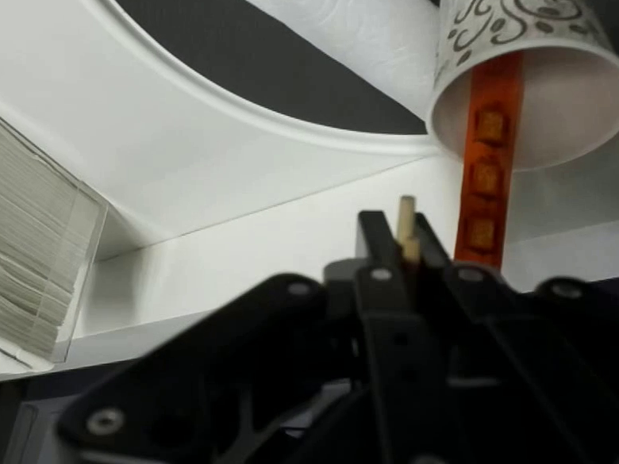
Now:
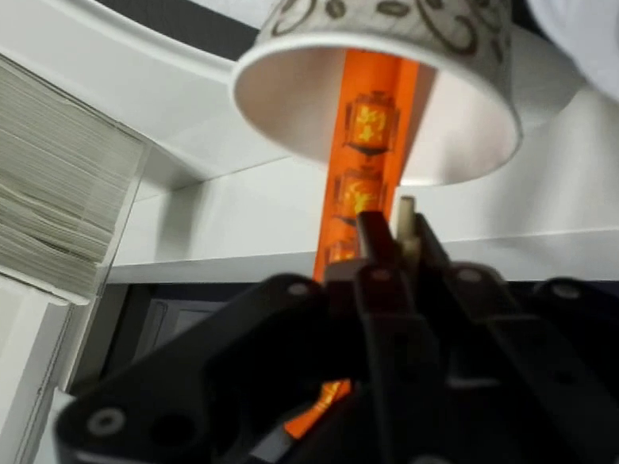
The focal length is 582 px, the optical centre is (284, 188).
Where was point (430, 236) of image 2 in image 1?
on the gripper
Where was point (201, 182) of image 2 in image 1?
[140, 248]
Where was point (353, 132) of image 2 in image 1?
[481, 130]
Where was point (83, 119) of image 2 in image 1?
[49, 176]
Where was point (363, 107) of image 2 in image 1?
[488, 113]
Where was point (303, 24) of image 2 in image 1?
[523, 36]
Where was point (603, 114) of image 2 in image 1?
hidden
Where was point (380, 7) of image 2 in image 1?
[571, 28]
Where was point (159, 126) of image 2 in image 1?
[127, 185]
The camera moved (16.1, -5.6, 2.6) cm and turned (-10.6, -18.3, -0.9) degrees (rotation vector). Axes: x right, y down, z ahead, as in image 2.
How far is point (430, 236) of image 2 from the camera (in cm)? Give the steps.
Same point in image 1: it moves with the camera, so can't triangulate
Depth ~ 15.0 cm
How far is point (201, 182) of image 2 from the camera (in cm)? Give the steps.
Same point in image 1: (140, 248)
Lens distortion: small
Without the rotation = (140, 248) rotated by (10.6, 18.3, 0.9) degrees = (329, 138)
Shift in x = 329 - 201 = 128 px
Pixels from centre = 329 - 284 = 45 px
Depth = (focal length * move right - pixels from centre * move ahead) / shift = (582 * 16.1 - 45 * 2.6) / 128 = (9370.2 - 117) / 128 = 9253.2 / 128 = 72.3 cm
